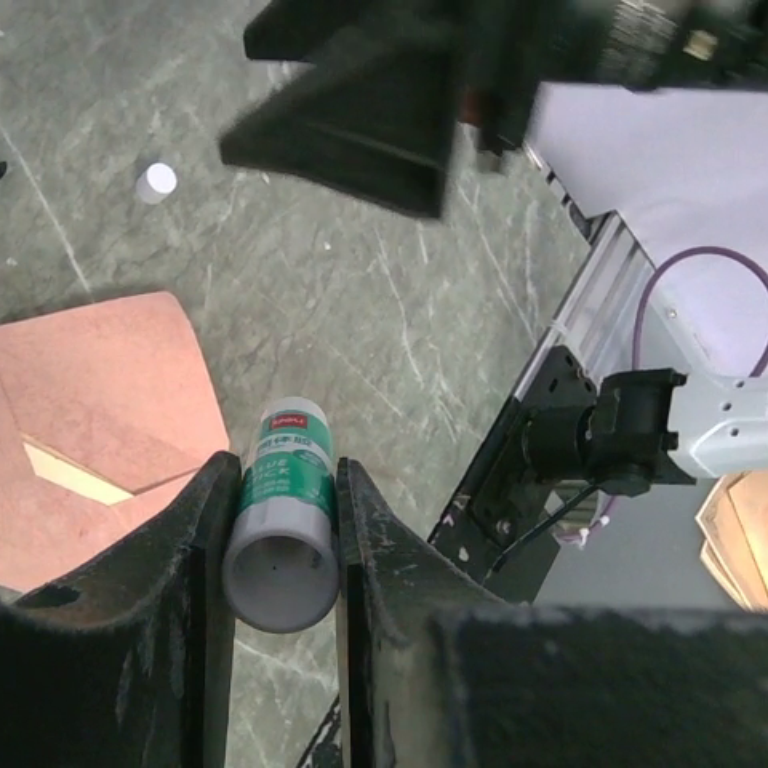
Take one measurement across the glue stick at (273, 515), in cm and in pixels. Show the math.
Real size ≈ 1.5 cm
Opposite edges: (239, 515), (335, 515)
Size in pixels = 335 − 239 = 96 px
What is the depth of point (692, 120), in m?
0.622
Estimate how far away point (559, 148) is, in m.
0.717
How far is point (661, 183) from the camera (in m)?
0.684
